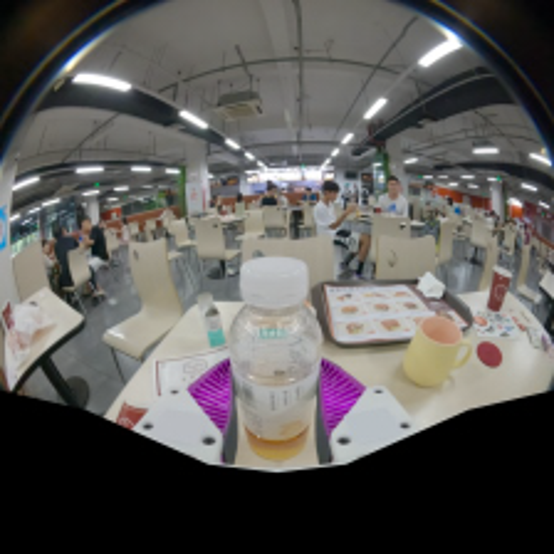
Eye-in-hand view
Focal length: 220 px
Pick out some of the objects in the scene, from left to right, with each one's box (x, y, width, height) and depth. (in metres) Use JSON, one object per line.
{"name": "beige chair", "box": [104, 240, 79, 141], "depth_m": 1.143}
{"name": "red packet", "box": [116, 403, 32, 27], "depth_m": 0.183}
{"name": "beige chair", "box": [195, 218, 45, 61], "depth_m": 2.104}
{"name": "small clear bottle", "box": [198, 292, 27, 57], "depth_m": 0.399}
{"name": "beige chair", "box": [235, 210, 30, 30], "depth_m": 3.554}
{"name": "beige chair", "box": [242, 235, 94, 59], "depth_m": 0.791}
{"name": "beige chair", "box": [262, 205, 27, 32], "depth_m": 3.759}
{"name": "beige chair", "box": [369, 215, 42, 50], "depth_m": 1.648}
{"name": "beige chair", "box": [376, 235, 59, 44], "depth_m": 0.759}
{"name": "yellow mug", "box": [403, 317, 69, 69], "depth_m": 0.242}
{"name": "crumpled white tissue", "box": [418, 272, 27, 27], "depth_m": 0.537}
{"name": "beige chair", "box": [435, 220, 20, 47], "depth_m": 1.621}

